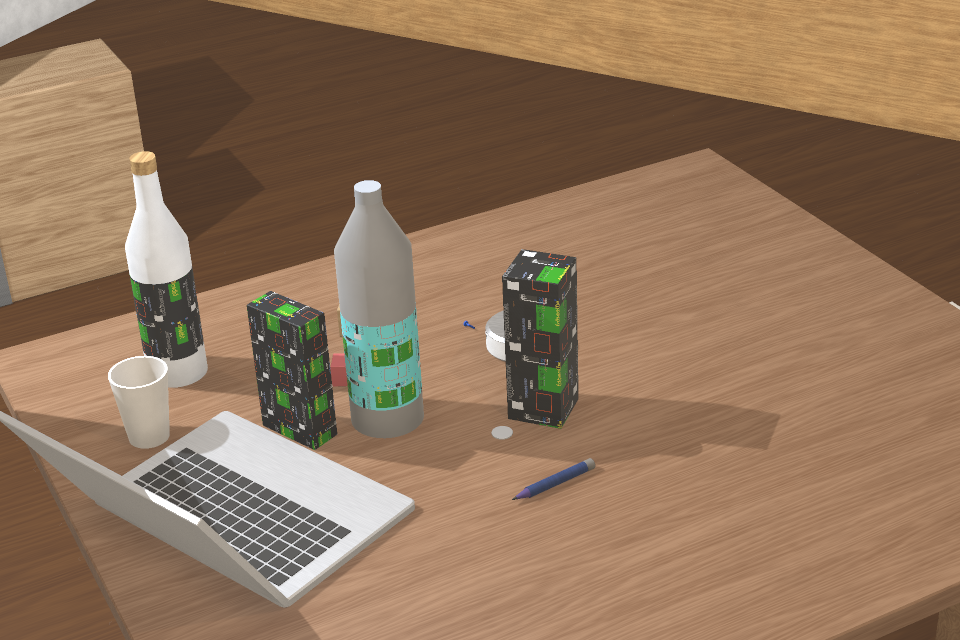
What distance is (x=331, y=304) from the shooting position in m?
2.23

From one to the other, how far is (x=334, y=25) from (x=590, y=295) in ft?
10.62

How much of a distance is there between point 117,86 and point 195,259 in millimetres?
481

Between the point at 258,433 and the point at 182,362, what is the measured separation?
0.17 metres

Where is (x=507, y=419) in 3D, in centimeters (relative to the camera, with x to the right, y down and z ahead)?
(3.3, 11.9, 198.4)

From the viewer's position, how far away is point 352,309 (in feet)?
6.16

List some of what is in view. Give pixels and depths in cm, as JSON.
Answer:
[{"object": "box", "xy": [292, 369], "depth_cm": 190.3}]

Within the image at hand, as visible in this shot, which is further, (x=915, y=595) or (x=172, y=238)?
(x=172, y=238)

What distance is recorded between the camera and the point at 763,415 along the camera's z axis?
6.458ft

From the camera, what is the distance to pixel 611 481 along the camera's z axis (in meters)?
1.87

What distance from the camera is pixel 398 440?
1.96 m

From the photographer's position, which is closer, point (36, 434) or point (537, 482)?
point (36, 434)

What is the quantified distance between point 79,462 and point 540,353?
1.796ft

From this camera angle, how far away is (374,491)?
1855 millimetres

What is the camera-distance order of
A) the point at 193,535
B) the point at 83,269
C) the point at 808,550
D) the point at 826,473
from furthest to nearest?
1. the point at 83,269
2. the point at 826,473
3. the point at 808,550
4. the point at 193,535

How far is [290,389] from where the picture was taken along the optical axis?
6.310 feet

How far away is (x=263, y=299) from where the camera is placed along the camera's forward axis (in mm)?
1913

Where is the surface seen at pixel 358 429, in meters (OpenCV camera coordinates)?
(-0.145, 0.130, 1.974)
